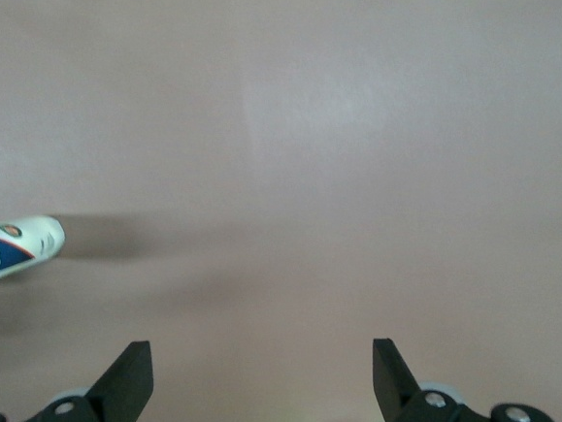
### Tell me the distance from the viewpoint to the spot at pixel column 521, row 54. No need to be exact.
Approx. 24 inches

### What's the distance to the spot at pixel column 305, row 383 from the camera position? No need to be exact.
Approx. 27 inches

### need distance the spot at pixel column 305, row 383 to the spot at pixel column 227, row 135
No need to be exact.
Approx. 18 inches

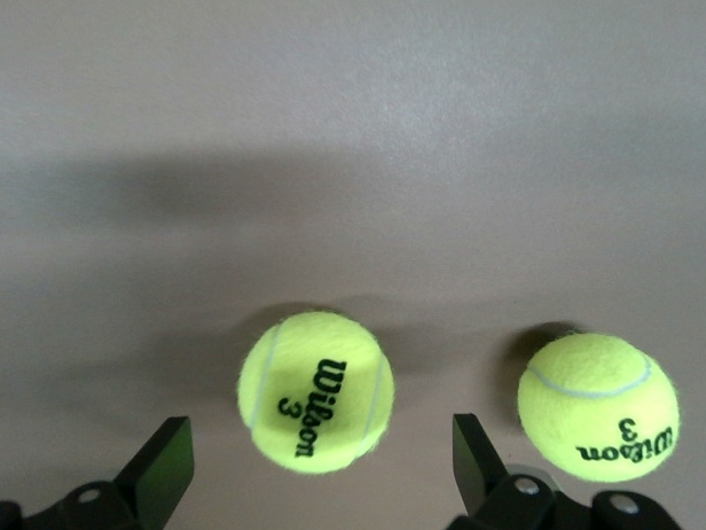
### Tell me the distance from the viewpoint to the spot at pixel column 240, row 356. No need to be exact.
Approx. 9 inches

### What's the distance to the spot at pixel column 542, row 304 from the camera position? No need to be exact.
Approx. 9 inches

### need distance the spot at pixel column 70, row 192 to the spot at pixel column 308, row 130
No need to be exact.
Approx. 4 inches

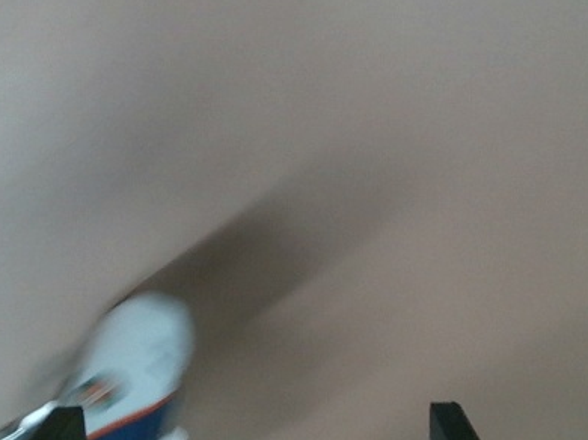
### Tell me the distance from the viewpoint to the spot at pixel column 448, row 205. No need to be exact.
Approx. 17 inches

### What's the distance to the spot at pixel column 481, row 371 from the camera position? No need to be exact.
Approx. 21 inches

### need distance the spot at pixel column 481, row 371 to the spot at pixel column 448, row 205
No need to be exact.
Approx. 7 inches

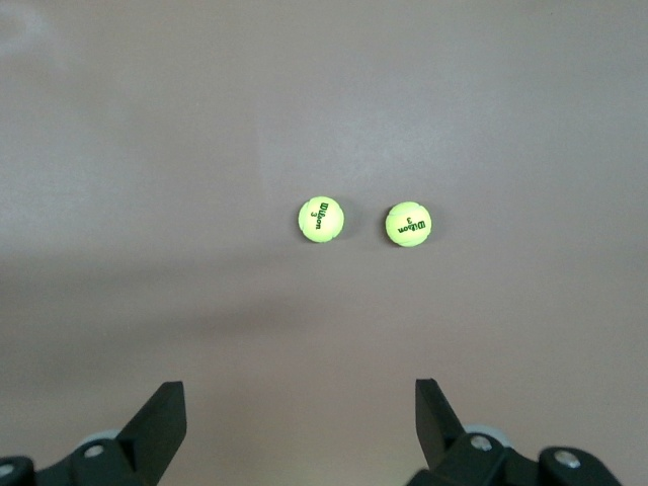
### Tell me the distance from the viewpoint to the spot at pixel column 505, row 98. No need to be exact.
Approx. 24 inches

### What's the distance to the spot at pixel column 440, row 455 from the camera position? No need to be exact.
Approx. 5 inches

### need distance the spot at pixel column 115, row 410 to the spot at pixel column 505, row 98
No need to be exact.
Approx. 32 inches

